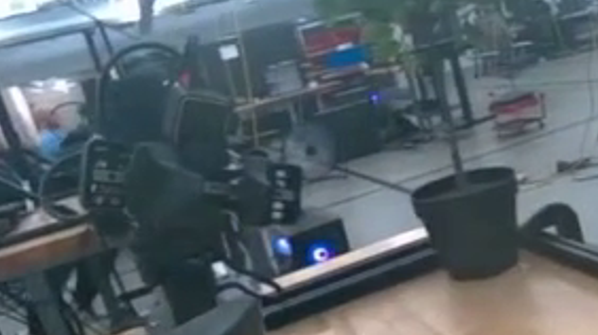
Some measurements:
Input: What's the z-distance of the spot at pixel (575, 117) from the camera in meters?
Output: 4.72
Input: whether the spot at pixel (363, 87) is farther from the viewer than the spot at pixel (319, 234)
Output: yes
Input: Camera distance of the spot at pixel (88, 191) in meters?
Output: 0.58
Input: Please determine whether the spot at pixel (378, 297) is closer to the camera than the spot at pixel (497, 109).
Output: yes
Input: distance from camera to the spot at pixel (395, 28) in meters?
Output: 0.67
